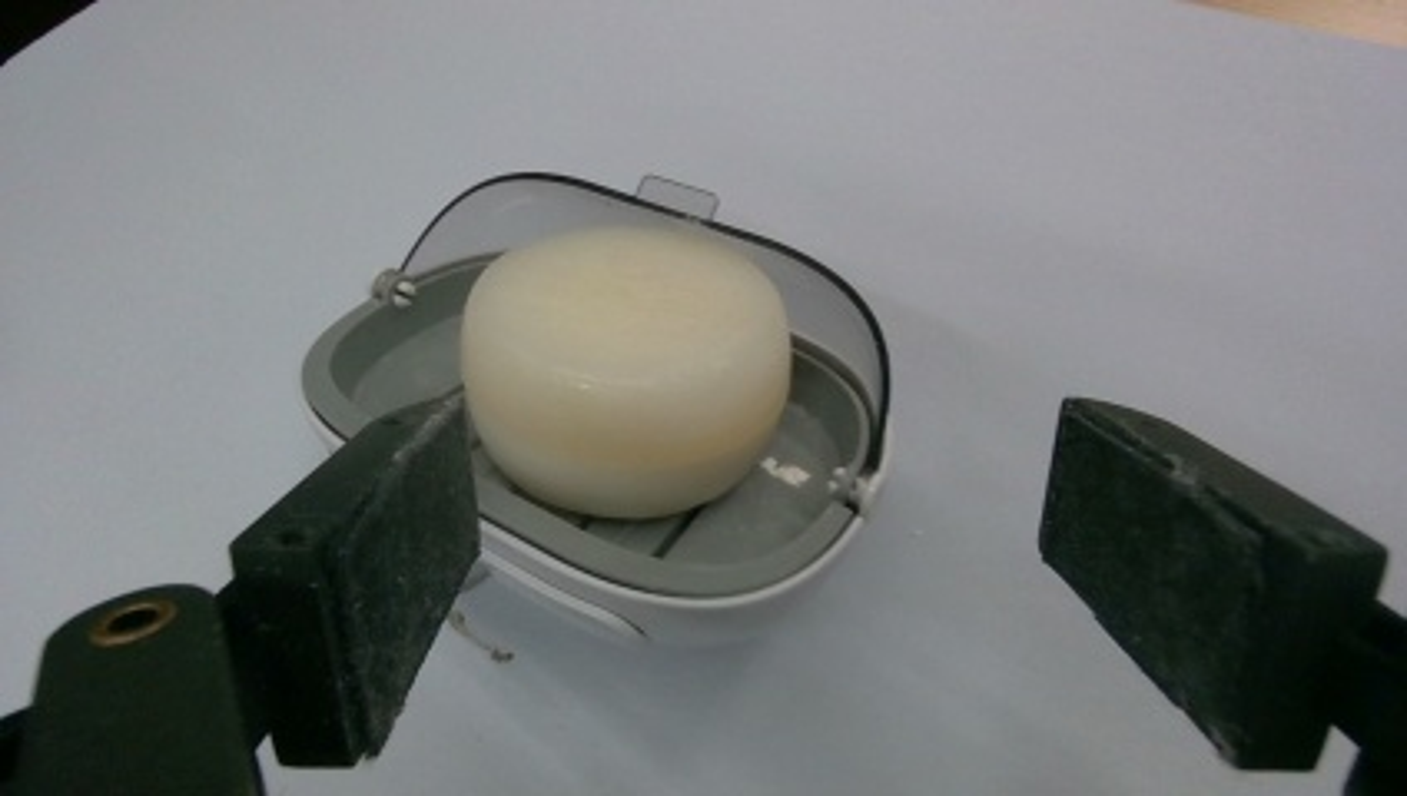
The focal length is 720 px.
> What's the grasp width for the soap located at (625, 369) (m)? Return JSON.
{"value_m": 0.064}
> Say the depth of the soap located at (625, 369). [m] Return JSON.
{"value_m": 0.129}
